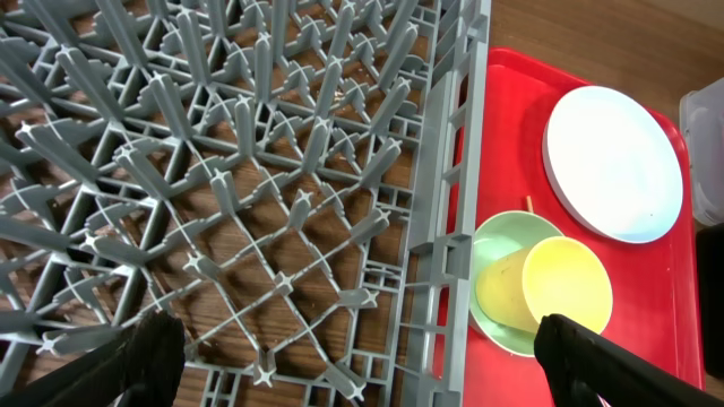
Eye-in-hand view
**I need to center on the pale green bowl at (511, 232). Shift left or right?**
Right

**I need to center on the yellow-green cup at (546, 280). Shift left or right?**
Right

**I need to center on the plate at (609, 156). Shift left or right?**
Right

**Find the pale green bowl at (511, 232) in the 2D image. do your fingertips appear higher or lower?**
Lower

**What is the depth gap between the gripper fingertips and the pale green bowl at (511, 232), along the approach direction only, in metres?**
About 0.224m

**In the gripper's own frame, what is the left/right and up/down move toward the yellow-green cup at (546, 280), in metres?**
Right by 0.134m, then down by 0.094m

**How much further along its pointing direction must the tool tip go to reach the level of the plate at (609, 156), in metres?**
About 0.334m

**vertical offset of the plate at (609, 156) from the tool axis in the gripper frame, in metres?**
Down by 0.064m

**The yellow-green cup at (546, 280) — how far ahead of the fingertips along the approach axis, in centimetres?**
About 14.3cm

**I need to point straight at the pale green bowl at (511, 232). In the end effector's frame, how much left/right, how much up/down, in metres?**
Right by 0.139m, then down by 0.101m

